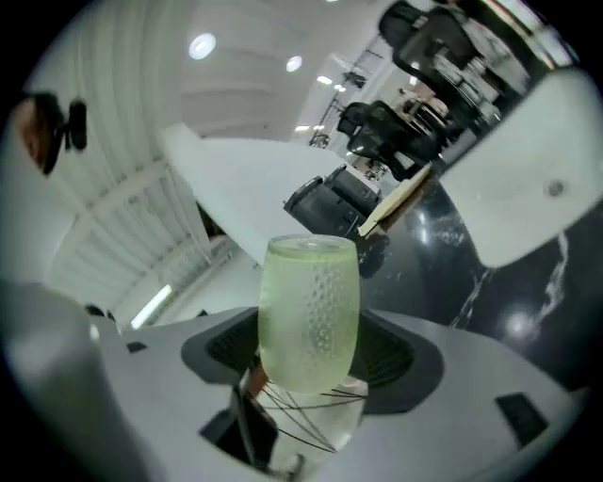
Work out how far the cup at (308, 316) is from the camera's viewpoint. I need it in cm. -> 6.9
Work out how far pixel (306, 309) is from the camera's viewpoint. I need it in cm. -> 6.9
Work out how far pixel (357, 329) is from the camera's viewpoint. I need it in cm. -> 7.7
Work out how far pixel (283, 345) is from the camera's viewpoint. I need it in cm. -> 7.2
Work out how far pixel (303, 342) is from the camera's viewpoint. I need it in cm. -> 6.9
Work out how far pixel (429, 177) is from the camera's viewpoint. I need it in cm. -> 27.8
